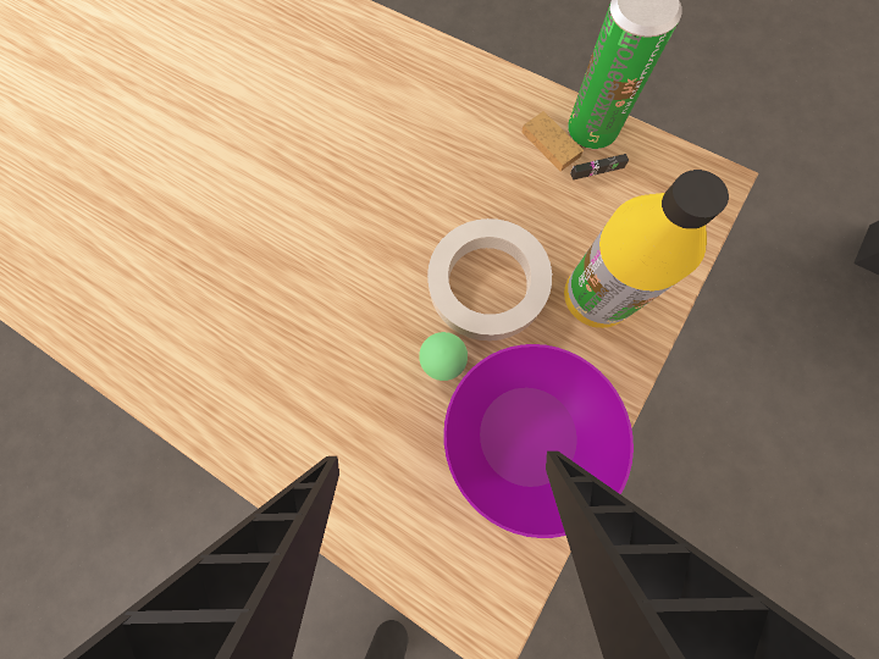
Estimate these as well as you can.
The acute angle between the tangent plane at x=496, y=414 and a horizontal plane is 0°.
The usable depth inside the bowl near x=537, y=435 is 4 cm.
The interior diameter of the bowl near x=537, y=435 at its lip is 14 cm.
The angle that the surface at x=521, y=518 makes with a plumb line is 31°.
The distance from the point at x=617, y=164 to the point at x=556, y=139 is 7 cm.
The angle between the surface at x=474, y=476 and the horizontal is 55°.
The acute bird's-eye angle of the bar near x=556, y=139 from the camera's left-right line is 53°.
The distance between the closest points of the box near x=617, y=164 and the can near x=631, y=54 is 2 cm.
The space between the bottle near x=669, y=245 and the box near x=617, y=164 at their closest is 9 cm.
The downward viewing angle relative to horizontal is 75°.
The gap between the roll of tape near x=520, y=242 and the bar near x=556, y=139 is 9 cm.
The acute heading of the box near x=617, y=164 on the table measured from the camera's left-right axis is 13°.
